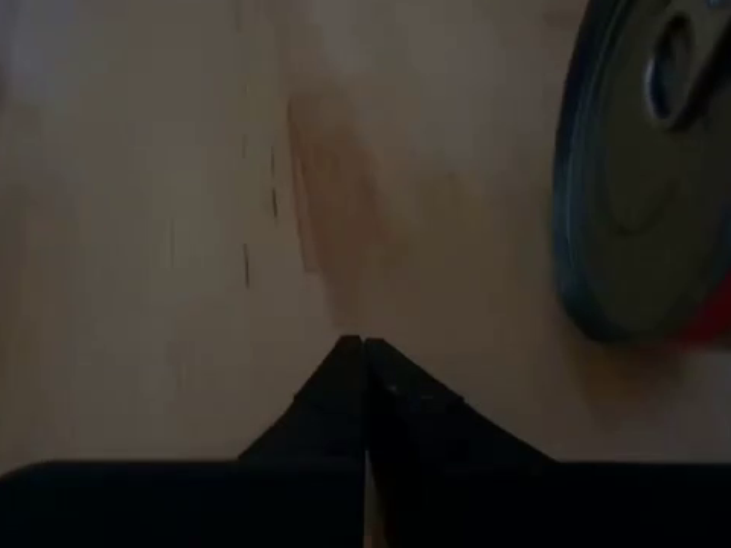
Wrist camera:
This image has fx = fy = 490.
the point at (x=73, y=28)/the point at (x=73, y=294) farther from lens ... The point at (x=73, y=28)
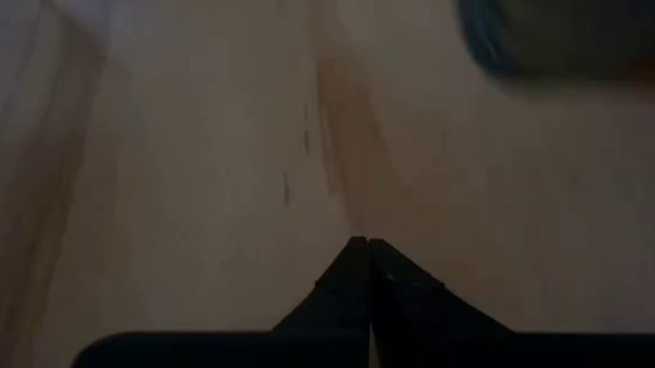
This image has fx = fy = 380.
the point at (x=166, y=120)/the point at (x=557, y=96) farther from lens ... The point at (x=166, y=120)
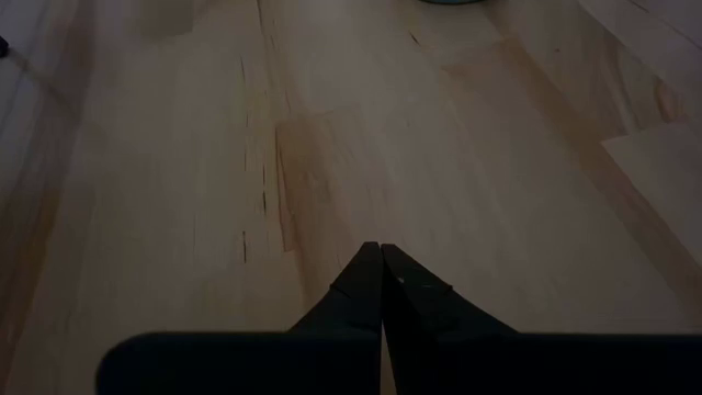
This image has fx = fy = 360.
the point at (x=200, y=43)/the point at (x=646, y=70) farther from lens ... The point at (x=200, y=43)
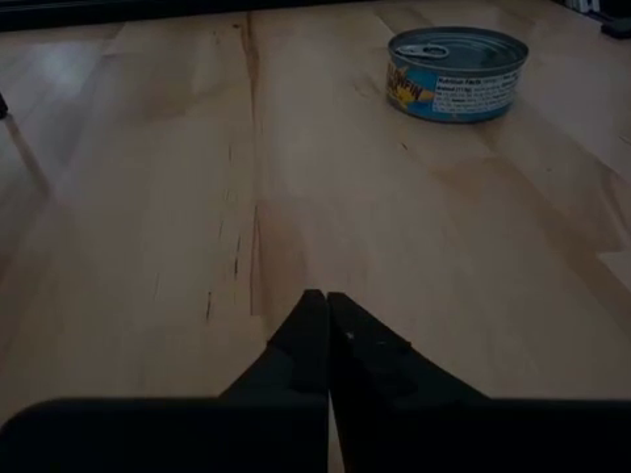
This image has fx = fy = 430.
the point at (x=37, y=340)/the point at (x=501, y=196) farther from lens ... The point at (x=501, y=196)
